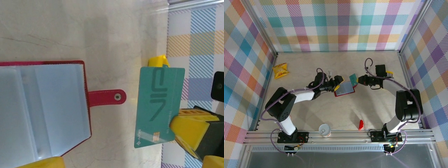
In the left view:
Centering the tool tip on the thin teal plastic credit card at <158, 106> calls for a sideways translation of 3 cm right.
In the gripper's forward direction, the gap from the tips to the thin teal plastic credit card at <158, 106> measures 9 cm.
